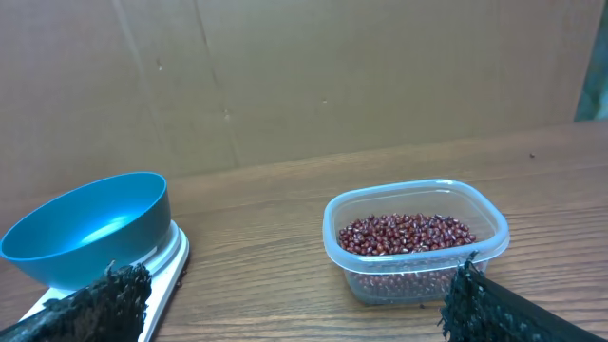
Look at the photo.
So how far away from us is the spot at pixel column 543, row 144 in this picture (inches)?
The depth is 20.6 in.
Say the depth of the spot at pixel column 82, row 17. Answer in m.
About 0.525 m.
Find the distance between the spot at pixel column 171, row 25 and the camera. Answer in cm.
Somewhere near 52.9 cm.
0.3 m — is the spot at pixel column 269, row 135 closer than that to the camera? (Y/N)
N.
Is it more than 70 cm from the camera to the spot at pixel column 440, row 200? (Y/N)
N.
